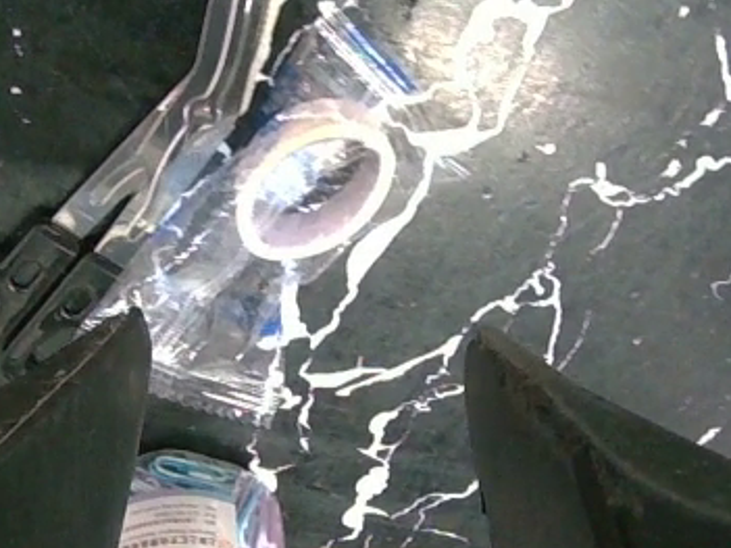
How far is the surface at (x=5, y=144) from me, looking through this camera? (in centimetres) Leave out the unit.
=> 16.6
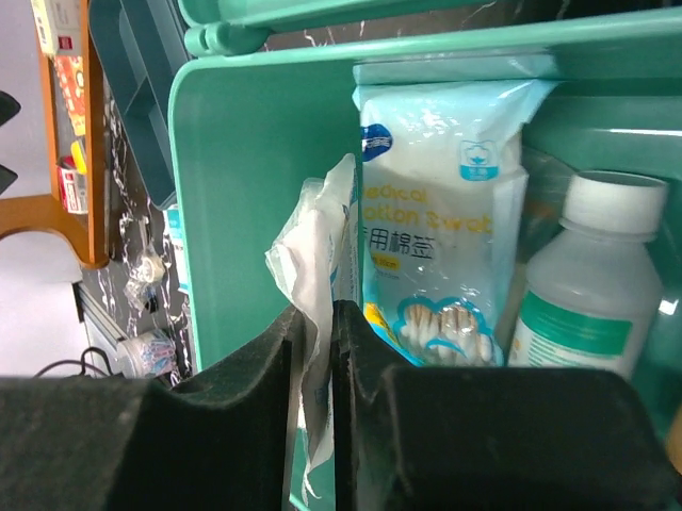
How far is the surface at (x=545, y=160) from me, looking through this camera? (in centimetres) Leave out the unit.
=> 17.9
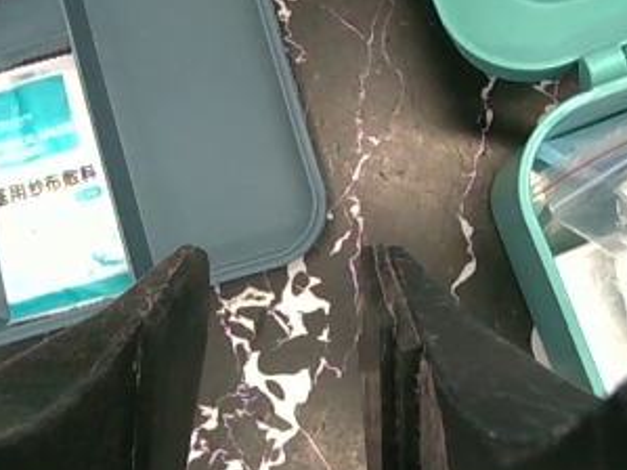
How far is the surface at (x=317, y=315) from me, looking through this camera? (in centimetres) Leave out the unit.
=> 32.8
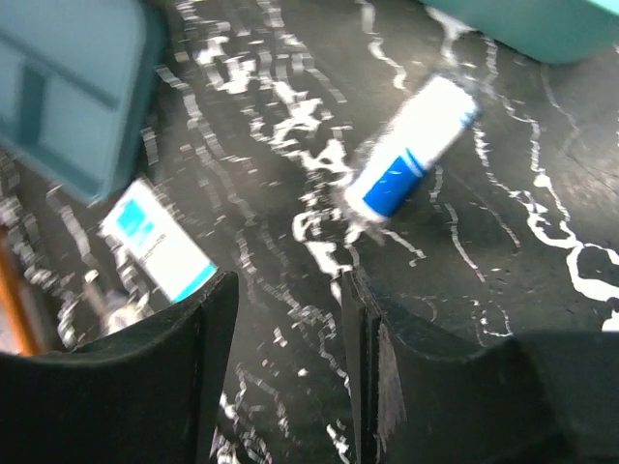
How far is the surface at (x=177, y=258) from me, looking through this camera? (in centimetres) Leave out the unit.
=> 32.0
